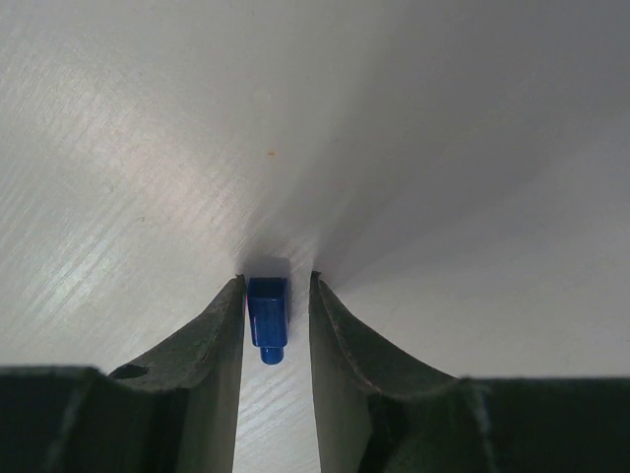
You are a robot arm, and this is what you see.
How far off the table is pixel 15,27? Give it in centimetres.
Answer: Approx. 0.0 cm
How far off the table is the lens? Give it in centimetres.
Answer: Approx. 11.9 cm
